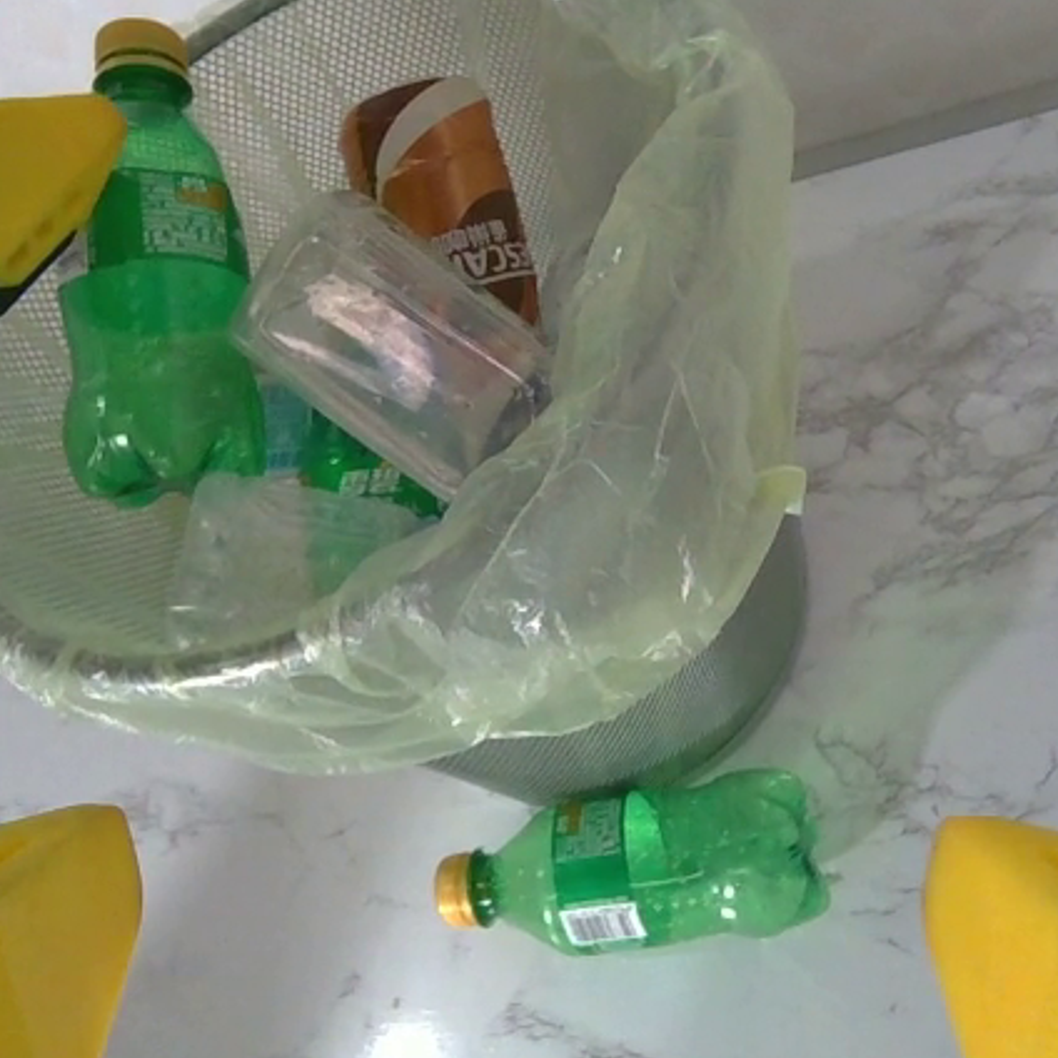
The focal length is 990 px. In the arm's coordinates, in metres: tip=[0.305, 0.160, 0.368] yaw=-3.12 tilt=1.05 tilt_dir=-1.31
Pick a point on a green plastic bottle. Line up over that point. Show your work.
Green plastic bottle: pixel (640, 869)
Where the gripper would land: (899, 1049)
Offset right in the image ≈ -0.079 m
Offset up in the image ≈ 0.060 m
Image right, in the arm's axes = (cos(yaw), sin(yaw)) = (cos(-3.12), sin(-3.12)) = (-1.000, -0.022)
Image up, in the arm's axes = (-sin(yaw), cos(yaw)) = (0.022, -1.000)
Move = offset right · image right + offset up · image up = -0.079 · (-1.000, -0.022) + 0.060 · (0.022, -1.000) = (0.080, -0.058) m
New position = tip + move = (0.305, 0.160) + (0.080, -0.058) = (0.385, 0.102) m
Length of the move = √(0.080² + (-0.058)²) = 0.099 m
Lined up already (within 0.02 m)? 0.099 ≥ 0.02, so no
